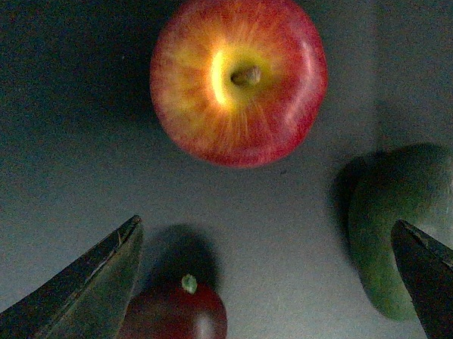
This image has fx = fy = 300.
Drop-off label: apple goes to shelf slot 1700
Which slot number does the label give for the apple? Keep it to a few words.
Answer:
Shelf slot 1700
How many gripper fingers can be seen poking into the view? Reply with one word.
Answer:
Two
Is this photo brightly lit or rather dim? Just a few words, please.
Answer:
Rather dim, with deep shadows
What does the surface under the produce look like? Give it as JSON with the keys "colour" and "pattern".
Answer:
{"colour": "dark grey", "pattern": "plain"}
Sideways move to line up with the green fruit at (411,191), please. (in cm) Tell me briefly.
Answer:
7.4 cm right, more or less.
